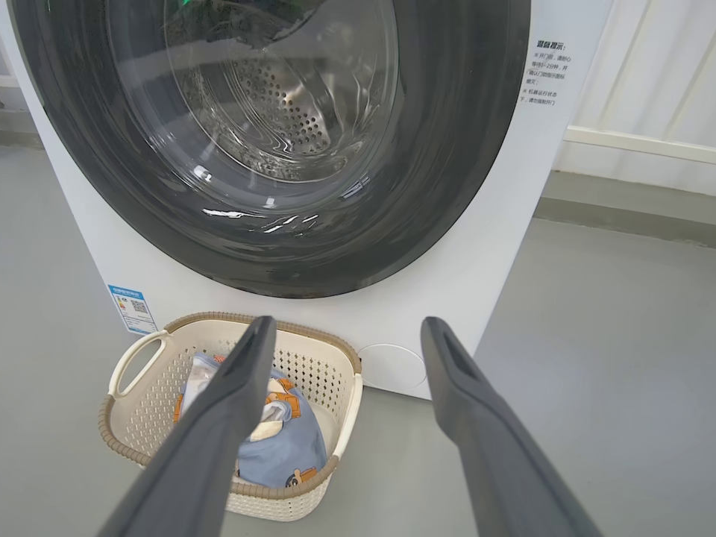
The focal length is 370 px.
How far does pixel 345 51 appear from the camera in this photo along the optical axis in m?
0.356

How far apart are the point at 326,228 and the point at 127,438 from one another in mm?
340

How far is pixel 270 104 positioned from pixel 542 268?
77.3 centimetres

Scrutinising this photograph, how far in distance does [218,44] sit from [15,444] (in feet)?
1.996

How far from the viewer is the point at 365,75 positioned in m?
0.359

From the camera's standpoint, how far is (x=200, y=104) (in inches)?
16.67

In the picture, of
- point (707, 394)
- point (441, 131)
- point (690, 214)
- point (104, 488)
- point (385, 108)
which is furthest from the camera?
point (690, 214)

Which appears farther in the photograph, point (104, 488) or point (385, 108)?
point (104, 488)

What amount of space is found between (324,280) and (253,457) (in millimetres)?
221

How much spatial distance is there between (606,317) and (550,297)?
0.111 m

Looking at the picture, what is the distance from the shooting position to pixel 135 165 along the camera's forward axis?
1.255 feet

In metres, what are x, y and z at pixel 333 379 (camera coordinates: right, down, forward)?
(-0.035, 0.160, 0.531)

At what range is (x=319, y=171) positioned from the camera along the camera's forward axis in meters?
0.425

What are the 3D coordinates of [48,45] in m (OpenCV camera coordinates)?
(-0.299, -0.216, 0.324)

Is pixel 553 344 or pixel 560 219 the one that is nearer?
pixel 553 344

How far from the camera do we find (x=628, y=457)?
0.545 m

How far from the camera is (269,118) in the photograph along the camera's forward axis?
0.424m

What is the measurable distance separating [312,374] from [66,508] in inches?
13.91

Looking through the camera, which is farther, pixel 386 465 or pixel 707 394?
pixel 707 394

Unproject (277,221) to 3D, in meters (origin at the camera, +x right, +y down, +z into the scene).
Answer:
(-0.090, -0.053, 0.405)

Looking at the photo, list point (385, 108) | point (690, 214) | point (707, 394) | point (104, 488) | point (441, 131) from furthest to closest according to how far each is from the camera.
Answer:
point (690, 214) → point (707, 394) → point (104, 488) → point (385, 108) → point (441, 131)

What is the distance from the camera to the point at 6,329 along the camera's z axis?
2.065ft

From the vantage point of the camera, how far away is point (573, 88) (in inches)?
11.89
